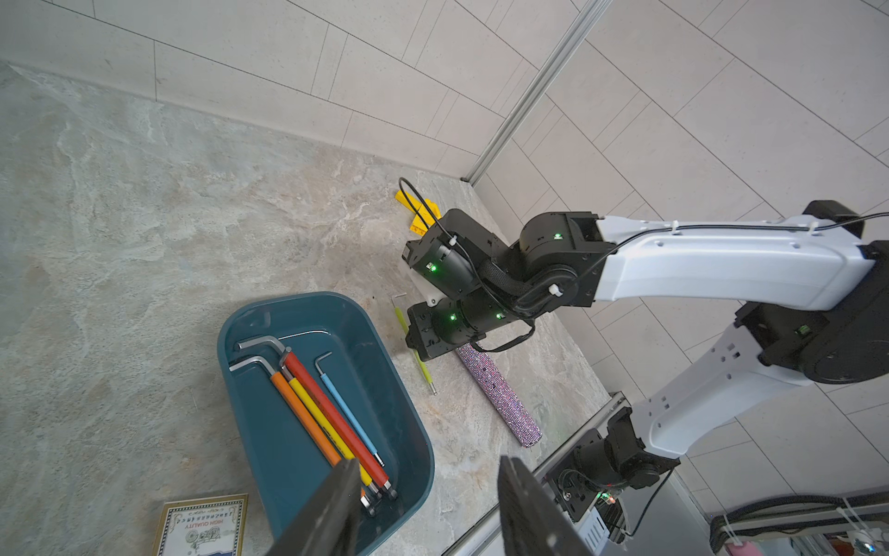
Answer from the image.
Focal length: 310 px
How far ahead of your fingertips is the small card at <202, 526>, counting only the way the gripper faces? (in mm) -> 75
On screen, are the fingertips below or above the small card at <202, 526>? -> above
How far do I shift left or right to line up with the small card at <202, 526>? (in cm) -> 18.0 left
